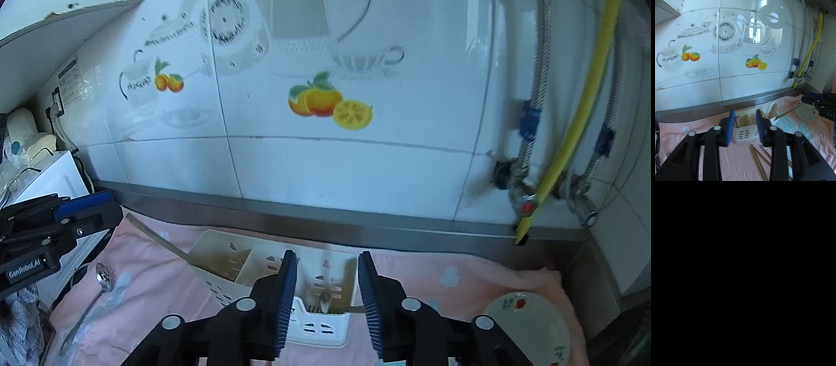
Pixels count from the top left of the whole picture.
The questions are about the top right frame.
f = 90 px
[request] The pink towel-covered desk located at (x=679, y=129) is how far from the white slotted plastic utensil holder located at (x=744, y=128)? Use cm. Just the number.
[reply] 32.7
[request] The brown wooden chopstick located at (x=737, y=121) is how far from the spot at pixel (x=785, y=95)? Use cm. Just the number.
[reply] 35.1
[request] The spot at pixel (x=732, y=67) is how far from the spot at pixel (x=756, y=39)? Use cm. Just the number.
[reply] 13.6
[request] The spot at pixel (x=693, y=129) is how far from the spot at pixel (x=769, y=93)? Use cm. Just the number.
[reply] 41.8
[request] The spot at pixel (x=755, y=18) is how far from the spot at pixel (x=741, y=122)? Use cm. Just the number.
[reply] 37.4
